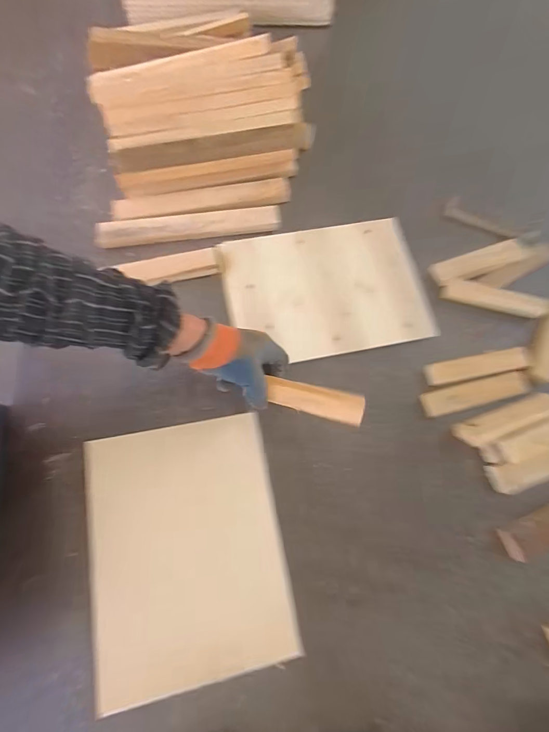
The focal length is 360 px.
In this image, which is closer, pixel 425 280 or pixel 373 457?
pixel 373 457

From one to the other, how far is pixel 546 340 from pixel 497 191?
0.395m

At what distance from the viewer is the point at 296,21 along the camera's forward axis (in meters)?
0.788

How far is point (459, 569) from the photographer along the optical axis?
482 millimetres

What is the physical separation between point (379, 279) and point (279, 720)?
61.2cm

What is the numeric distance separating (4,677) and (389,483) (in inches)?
20.89

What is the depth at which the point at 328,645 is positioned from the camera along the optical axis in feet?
1.477

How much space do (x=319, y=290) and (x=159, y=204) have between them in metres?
0.317

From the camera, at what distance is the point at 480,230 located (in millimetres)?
653

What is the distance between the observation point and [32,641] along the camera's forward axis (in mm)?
436

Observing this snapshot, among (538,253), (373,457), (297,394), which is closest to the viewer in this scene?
(297,394)

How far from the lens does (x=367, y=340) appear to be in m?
0.566

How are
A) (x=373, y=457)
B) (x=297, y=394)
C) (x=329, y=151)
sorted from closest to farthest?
(x=297, y=394), (x=373, y=457), (x=329, y=151)

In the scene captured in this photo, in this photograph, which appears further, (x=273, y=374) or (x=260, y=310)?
(x=260, y=310)

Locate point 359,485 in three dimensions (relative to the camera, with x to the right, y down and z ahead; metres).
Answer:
(0.121, 0.170, 0.510)

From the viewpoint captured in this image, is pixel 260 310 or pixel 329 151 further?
pixel 329 151

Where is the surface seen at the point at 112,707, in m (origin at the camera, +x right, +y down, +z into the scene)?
(-0.177, 0.373, 0.392)

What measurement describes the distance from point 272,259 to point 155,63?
0.357 metres

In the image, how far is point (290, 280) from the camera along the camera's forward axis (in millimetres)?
587

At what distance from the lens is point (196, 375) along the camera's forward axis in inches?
21.49

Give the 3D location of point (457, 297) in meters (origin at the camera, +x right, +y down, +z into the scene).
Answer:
(0.308, -0.115, 0.604)

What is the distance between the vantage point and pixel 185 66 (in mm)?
561

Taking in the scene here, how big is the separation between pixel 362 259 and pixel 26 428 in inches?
22.69
